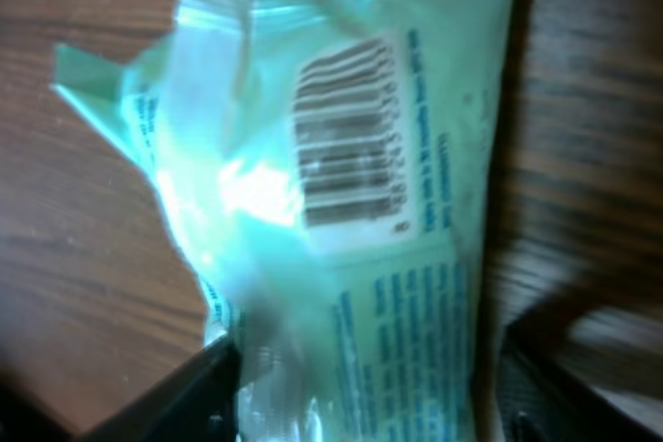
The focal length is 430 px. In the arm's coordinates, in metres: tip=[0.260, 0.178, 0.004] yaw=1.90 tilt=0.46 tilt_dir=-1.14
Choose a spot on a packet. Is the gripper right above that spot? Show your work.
Packet: at (363, 361)
Spot straight below the gripper: (368, 359)
Error right in the image ≈ 0.005 m
Error up in the image ≈ 0.012 m
Image right, in the arm's axes = (cos(yaw), sin(yaw)) = (cos(1.90), sin(1.90)) = (-0.323, 0.946)
Image up, in the arm's axes = (-sin(yaw), cos(yaw)) = (-0.946, -0.323)
Move = error right · image right + error up · image up = 0.005 · (-0.323, 0.946) + 0.012 · (-0.946, -0.323) = (-0.013, 0.001) m
New position = tip + move = (0.260, 0.178) + (-0.013, 0.001) = (0.247, 0.179) m
Distance to move = √((-0.013)² + 0.001²) = 0.013 m
Lined up (within 0.02 m)? 0.013 < 0.02, so yes
